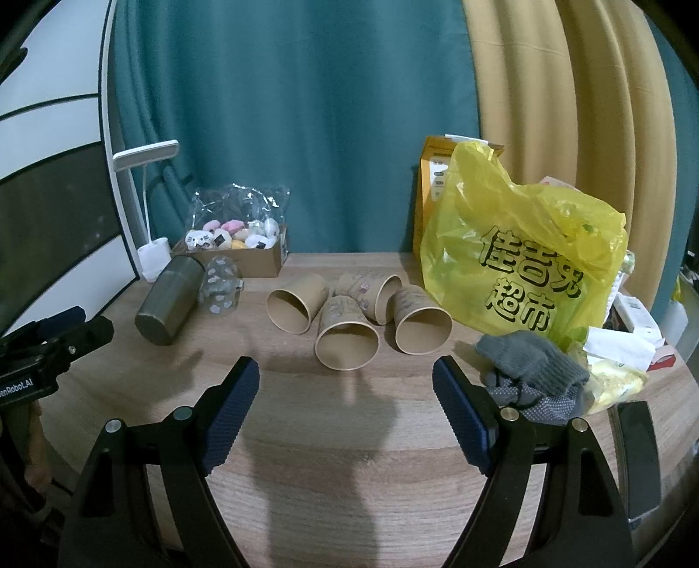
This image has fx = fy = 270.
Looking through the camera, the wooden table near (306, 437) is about 24.3 centimeters away.
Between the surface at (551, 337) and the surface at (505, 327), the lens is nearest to the surface at (551, 337).
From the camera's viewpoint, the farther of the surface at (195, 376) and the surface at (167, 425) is the surface at (195, 376).
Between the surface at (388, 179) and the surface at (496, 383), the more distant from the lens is the surface at (388, 179).
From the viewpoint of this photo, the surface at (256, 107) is 44.7 centimeters away.
